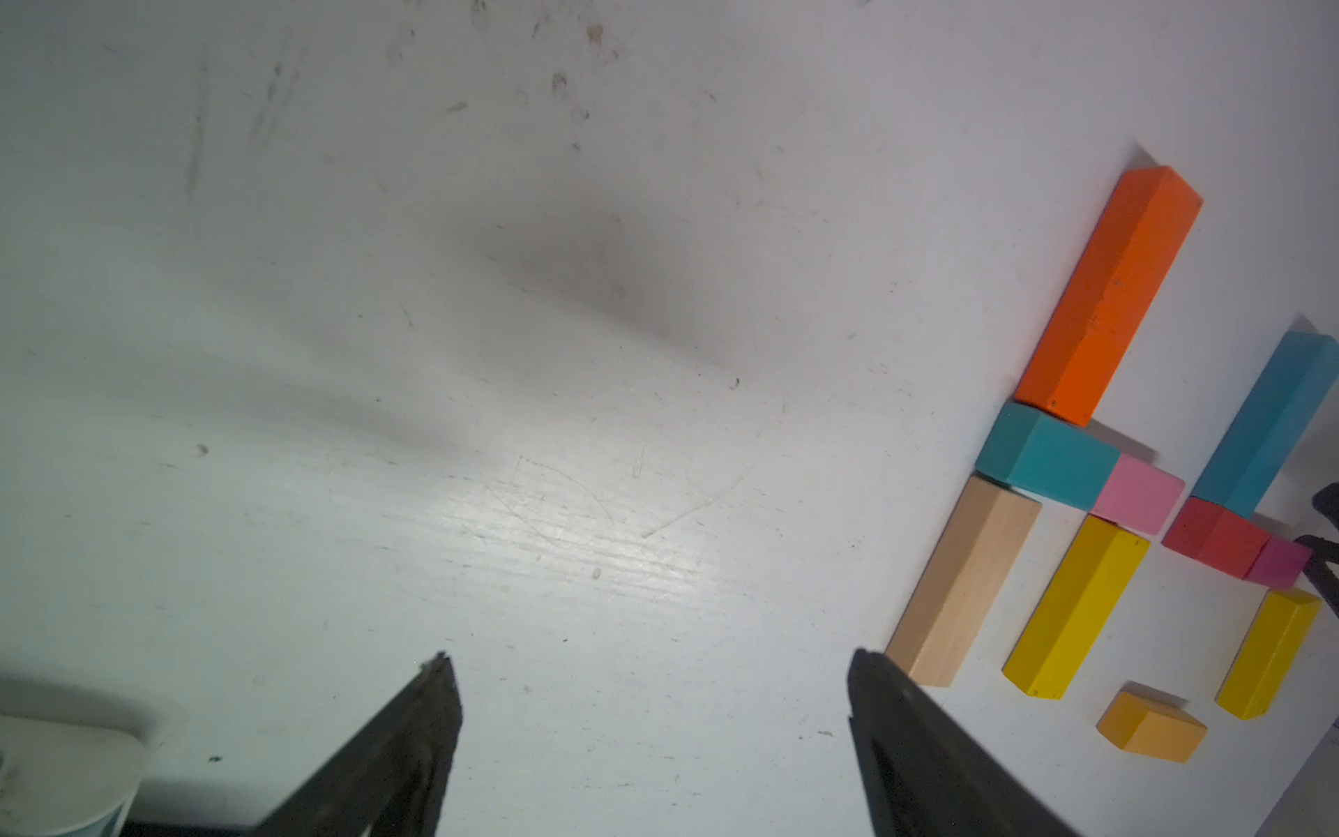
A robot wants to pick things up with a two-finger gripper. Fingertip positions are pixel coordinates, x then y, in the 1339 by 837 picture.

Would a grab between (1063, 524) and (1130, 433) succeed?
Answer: Yes

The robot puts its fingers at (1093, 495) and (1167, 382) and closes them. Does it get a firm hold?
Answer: No

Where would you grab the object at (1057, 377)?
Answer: [[1064, 540], [1123, 414]]

